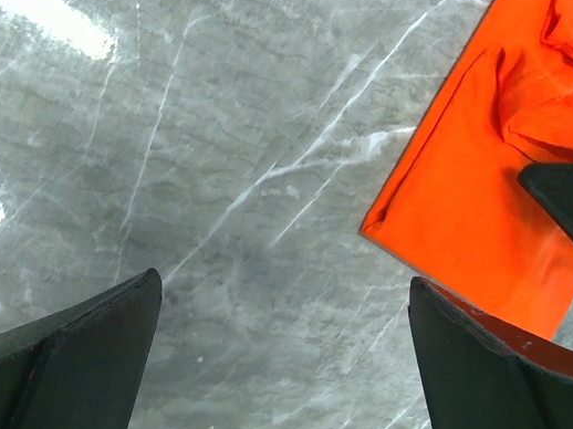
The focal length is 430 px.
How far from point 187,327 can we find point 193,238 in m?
0.046

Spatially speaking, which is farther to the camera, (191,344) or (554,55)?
(554,55)

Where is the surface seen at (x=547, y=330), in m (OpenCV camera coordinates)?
(0.199, 0.088, 0.319)

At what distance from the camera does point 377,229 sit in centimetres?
24.3

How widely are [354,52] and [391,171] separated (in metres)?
0.069

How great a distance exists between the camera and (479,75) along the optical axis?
25.2 centimetres

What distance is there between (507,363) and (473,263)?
20.9 centimetres

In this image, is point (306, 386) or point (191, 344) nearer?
point (191, 344)

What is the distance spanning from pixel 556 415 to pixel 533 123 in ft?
0.787

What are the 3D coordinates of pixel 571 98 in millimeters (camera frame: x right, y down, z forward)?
(176, -72, 263)

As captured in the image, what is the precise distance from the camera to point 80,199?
18.2 cm

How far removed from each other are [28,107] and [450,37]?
0.216m

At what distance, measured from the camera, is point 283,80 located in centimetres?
20.9

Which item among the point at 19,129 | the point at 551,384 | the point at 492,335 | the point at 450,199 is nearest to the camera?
the point at 551,384

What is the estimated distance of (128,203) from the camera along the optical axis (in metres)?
0.190

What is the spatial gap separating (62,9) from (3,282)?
0.109m

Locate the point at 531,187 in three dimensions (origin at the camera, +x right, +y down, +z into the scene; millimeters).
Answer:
(138, -15, 238)

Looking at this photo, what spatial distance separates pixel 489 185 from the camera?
10.40 inches

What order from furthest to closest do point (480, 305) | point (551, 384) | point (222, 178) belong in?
point (480, 305) > point (222, 178) > point (551, 384)

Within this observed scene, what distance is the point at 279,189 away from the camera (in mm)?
220

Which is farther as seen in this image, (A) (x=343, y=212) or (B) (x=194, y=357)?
(A) (x=343, y=212)

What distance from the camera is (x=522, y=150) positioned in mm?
264

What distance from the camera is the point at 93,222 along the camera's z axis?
0.186m
